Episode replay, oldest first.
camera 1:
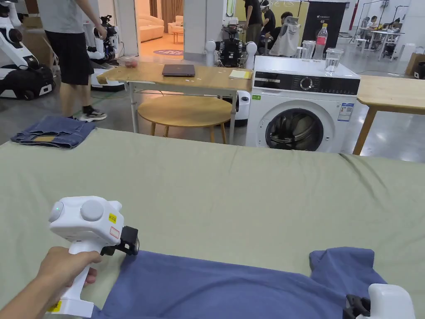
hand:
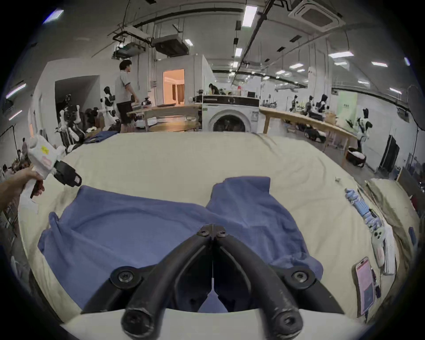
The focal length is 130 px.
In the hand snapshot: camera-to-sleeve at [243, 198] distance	27.9cm
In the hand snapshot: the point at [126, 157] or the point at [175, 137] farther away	The point at [175, 137]
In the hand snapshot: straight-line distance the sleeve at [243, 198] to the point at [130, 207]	27.3cm
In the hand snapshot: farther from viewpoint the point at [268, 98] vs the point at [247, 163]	The point at [268, 98]
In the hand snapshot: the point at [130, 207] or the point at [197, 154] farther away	The point at [197, 154]
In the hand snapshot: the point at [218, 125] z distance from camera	128.5cm
